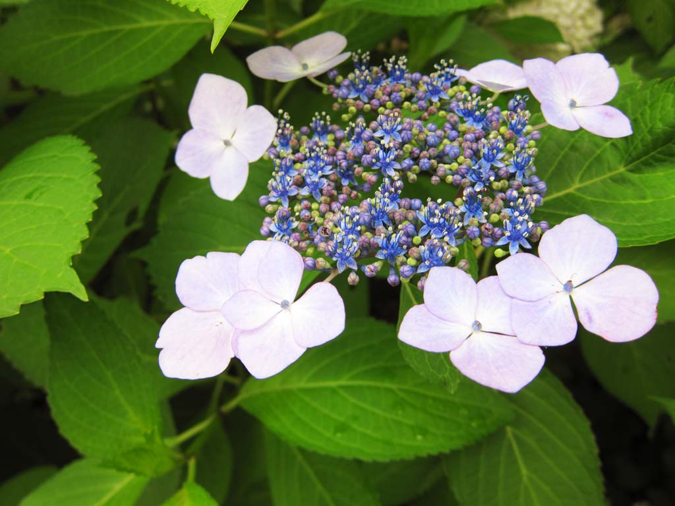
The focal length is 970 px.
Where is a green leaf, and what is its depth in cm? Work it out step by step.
Location: (368, 402)
Endpoints: (244, 386), (505, 418)
Size in the image = sqrt((505 - 244)^2 + (418 - 386)^2) = 263 px
Actual size ≈ 9.1 cm
Distance from the camera = focal length * actual size / size in the image = 970 * 9.1 / 263 = 33.6 cm
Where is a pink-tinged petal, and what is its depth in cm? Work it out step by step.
Location: (498, 361)
Endpoints: (450, 354), (542, 366)
Size in the image = sqrt((542 - 450)^2 + (366 - 354)^2) = 93 px
Actual size ≈ 2.3 cm
Distance from the camera = focal length * actual size / size in the image = 970 * 2.3 / 93 = 24.0 cm
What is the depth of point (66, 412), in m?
0.333
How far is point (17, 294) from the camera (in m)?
0.265
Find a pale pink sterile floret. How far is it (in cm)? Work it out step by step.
Location: (578, 283)
Endpoints: (498, 274), (657, 300)
Size in the image = sqrt((657 - 498)^2 + (300 - 274)^2) = 161 px
Actual size ≈ 4.1 cm
Distance from the camera = focal length * actual size / size in the image = 970 * 4.1 / 161 = 24.7 cm
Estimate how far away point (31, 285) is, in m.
0.265
